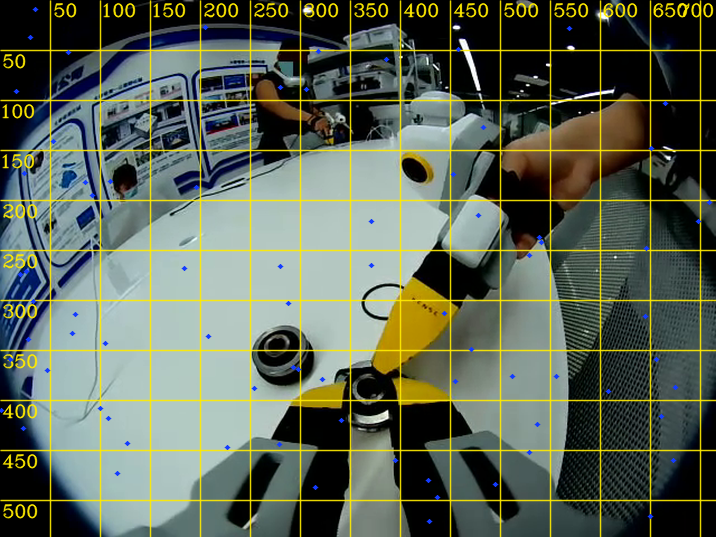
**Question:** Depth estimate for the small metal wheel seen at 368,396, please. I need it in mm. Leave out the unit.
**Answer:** 120

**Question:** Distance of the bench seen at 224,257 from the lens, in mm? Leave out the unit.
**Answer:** 305

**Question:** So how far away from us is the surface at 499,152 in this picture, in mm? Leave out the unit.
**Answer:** 123

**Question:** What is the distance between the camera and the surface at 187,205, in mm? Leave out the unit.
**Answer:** 639

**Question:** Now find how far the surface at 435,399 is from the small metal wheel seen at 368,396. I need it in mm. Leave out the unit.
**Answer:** 48

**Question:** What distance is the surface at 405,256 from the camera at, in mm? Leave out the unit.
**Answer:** 257

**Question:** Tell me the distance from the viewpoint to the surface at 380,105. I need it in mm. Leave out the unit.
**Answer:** 3015

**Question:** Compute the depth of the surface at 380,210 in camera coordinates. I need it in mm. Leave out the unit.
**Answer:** 370

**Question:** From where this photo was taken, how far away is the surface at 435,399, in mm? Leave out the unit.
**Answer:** 84

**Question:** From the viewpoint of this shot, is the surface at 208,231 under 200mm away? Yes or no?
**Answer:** No.

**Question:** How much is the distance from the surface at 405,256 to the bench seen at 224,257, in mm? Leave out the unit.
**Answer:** 257

